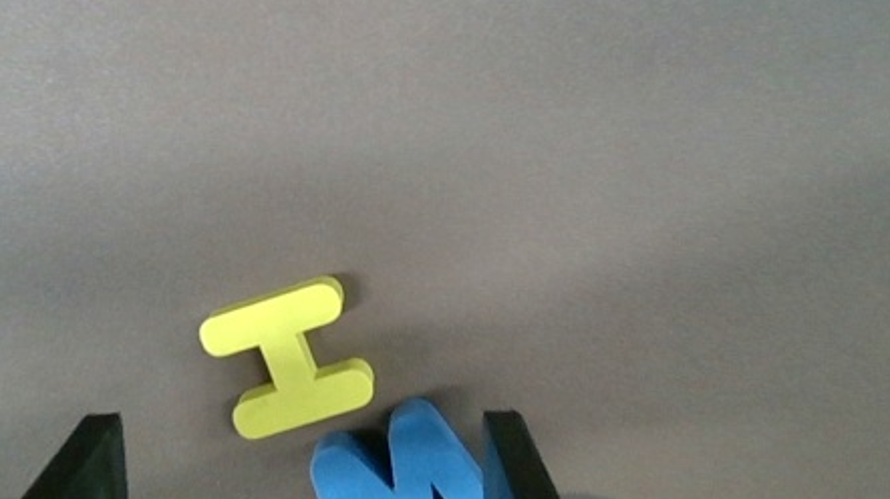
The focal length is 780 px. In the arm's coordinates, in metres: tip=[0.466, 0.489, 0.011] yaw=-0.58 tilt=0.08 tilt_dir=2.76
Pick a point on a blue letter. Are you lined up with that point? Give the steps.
Blue letter: at (433, 465)
Going straight down, the gripper lands at: (307, 422)
Offset right in the picture ≈ 0.028 m
Offset up in the picture ≈ -0.009 m
Picture right, in the arm's axes = (cos(yaw), sin(yaw)) = (cos(-0.58), sin(-0.58)) = (0.836, -0.548)
Picture up, in the arm's axes = (-sin(yaw), cos(yaw)) = (0.548, 0.836)
Move = offset right * picture right + offset up * picture up = 0.028 * (0.836, -0.548) + (-0.009) * (0.548, 0.836) = (0.018, -0.023) m
Target = tip + move = (0.466, 0.489) + (0.018, -0.023) = (0.484, 0.466) m
Distance to move = sqrt(0.018^2 + (-0.023)^2) = 0.029 m
Lined up (within 0.02 m)? 0.029 >= 0.02, so no
